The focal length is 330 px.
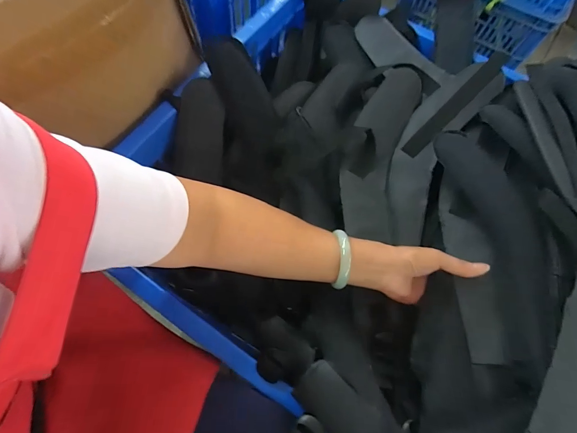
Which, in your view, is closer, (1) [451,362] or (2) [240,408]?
(2) [240,408]

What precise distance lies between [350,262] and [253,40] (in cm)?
44.6

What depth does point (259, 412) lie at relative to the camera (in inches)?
13.18

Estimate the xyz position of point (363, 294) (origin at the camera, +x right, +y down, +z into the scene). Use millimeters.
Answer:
(101, 104, 435)

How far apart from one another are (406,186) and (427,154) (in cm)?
5.6

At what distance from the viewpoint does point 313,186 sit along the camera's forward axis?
1.581ft

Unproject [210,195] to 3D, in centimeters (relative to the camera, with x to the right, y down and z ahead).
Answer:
(-8.0, -2.2, 33.4)

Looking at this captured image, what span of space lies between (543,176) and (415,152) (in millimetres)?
163

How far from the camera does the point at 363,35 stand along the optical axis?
58.8cm

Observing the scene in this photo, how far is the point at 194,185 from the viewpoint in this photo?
330mm

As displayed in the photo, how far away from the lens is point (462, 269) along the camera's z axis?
0.392 m

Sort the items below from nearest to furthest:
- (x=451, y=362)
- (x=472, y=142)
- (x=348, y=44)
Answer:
(x=451, y=362), (x=472, y=142), (x=348, y=44)

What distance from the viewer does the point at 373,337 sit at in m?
0.415

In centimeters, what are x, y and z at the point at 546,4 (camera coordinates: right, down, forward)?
(62.0, -50.8, 78.0)

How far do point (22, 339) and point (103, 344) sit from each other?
153 mm

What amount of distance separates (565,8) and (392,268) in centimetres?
85.4

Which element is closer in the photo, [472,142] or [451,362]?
[451,362]

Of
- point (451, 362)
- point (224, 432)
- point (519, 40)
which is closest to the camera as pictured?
point (224, 432)

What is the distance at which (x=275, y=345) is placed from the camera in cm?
35.8

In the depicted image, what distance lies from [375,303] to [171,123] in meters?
0.392

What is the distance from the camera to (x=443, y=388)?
0.375 metres

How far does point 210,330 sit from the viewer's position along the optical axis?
0.385 m
